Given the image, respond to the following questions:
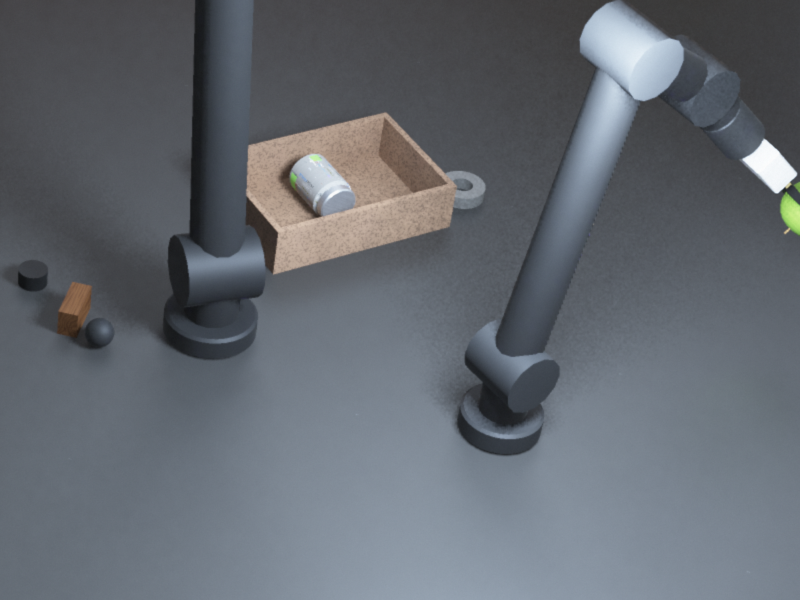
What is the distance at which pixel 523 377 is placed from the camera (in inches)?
121.63

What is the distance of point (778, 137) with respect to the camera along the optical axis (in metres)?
3.850

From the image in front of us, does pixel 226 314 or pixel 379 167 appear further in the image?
pixel 379 167

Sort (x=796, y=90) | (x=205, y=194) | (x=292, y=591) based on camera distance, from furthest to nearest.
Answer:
(x=796, y=90) → (x=205, y=194) → (x=292, y=591)

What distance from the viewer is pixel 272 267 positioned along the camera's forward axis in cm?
340.0

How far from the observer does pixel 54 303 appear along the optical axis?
3290mm

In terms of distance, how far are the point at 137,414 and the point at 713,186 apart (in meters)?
1.064

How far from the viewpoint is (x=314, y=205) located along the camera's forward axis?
349.0 cm

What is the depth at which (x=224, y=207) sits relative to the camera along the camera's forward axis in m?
3.137

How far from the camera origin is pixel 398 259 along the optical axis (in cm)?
346.9

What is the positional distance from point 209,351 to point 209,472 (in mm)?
220

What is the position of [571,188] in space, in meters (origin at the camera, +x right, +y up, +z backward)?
(0.212, 0.138, -2.969)

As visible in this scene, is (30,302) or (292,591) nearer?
(292,591)

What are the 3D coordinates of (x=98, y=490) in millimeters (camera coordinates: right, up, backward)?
(-379, -240, -3017)

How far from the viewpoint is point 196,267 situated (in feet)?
10.366

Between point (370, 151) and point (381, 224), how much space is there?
217 mm

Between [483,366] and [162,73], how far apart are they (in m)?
0.913
